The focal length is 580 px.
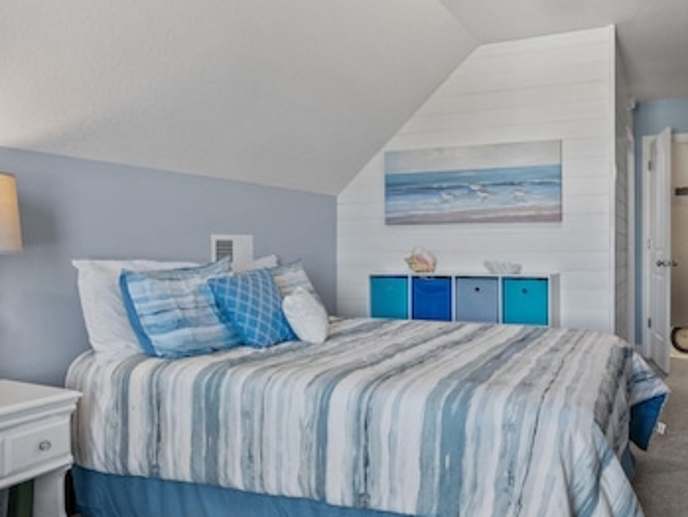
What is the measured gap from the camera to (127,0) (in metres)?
2.32

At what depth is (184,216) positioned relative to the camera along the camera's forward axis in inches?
129

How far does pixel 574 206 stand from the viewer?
377cm

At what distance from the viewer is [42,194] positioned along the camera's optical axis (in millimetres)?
2651

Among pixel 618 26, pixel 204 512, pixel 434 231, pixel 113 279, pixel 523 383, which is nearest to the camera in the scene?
pixel 523 383

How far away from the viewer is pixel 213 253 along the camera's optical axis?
11.3ft

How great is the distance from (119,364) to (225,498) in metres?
0.68

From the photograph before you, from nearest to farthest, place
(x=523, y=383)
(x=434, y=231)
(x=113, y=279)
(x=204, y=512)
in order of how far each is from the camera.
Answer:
(x=523, y=383) → (x=204, y=512) → (x=113, y=279) → (x=434, y=231)

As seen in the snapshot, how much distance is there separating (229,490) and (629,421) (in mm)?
1679

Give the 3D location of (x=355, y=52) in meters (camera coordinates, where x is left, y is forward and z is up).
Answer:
(-0.09, 3.34, 1.17)

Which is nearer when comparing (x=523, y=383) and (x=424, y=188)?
(x=523, y=383)

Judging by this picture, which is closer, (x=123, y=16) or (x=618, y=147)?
(x=123, y=16)

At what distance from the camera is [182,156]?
10.5 feet

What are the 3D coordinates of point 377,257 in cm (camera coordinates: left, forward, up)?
(-28, 444, 0)

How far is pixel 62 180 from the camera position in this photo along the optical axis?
2.73 meters

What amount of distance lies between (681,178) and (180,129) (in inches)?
208

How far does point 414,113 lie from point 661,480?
9.56 feet

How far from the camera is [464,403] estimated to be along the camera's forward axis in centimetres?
167

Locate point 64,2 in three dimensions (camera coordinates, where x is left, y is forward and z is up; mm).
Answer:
(947, 2194, 883)

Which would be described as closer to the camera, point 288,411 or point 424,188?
point 288,411

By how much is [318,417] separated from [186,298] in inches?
37.0

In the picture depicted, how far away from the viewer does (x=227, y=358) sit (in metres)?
2.36

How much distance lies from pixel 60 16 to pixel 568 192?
9.78 ft
